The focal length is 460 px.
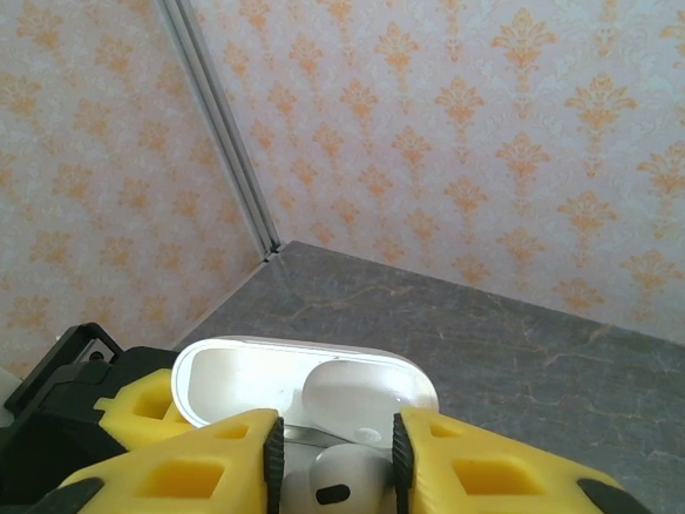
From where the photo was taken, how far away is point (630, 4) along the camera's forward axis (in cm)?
37.9

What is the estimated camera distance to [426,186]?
2.054 ft

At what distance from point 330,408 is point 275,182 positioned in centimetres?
75.9

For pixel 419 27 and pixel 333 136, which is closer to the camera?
pixel 419 27

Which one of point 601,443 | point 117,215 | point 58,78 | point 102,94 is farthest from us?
point 117,215

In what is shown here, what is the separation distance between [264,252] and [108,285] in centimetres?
31.3

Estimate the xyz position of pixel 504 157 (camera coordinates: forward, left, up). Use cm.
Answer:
(53.1, -18.8, 11.5)

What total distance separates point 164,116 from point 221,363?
27.97 inches

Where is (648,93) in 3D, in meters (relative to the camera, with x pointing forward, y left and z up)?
(0.410, -0.273, 0.147)

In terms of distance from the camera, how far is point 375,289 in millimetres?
734

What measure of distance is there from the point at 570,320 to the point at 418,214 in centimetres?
24.7

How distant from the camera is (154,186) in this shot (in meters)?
0.735

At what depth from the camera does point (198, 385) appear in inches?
4.15

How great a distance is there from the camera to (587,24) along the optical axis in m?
0.405

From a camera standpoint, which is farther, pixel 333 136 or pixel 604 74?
pixel 333 136

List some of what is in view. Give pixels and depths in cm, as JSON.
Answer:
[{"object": "white earbud", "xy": [338, 487], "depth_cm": 8.4}]

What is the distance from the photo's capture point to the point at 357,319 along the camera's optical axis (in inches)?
27.18

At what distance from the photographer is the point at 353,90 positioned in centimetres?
60.2
